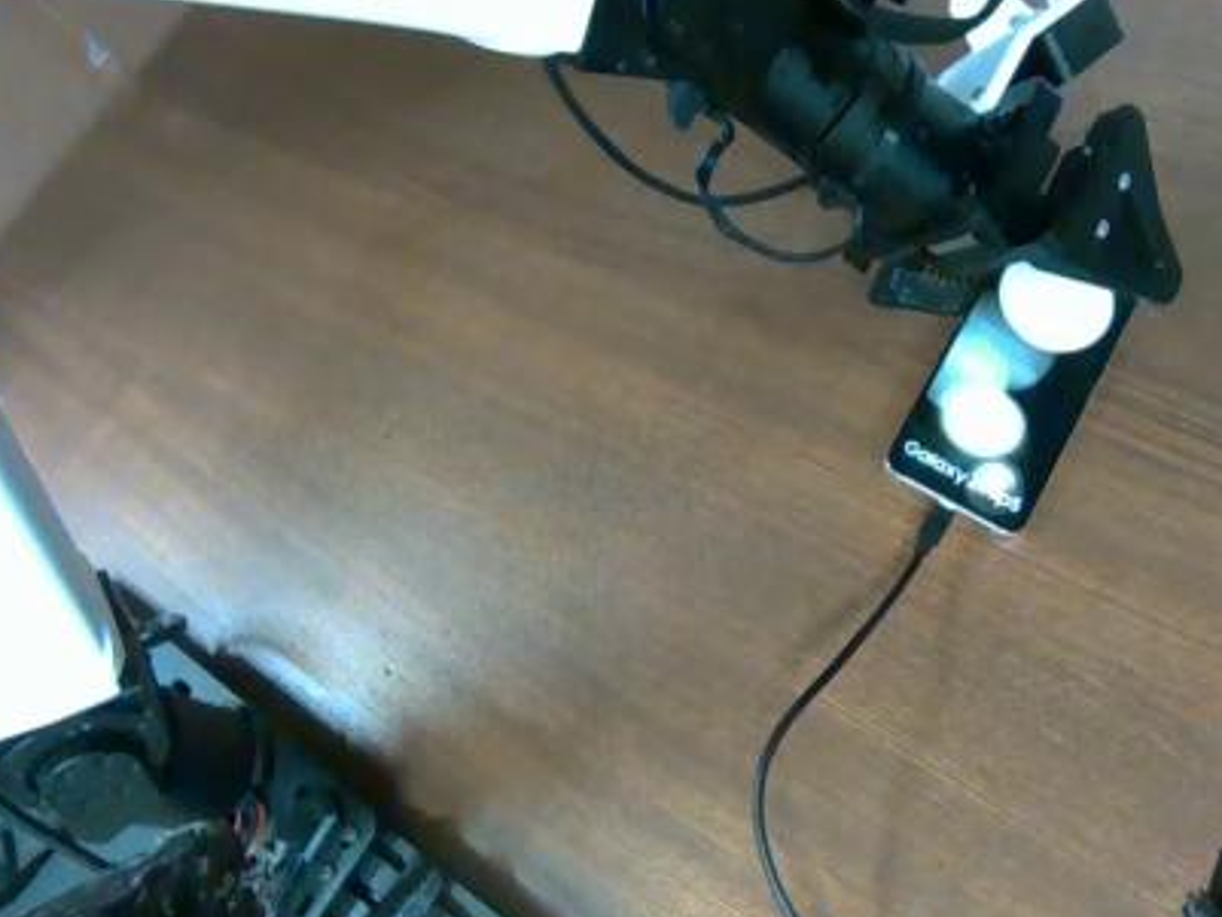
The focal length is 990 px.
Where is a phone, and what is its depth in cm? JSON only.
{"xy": [998, 412], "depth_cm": 47.5}
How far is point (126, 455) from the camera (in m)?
0.66
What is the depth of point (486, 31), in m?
0.28
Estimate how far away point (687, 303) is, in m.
0.57
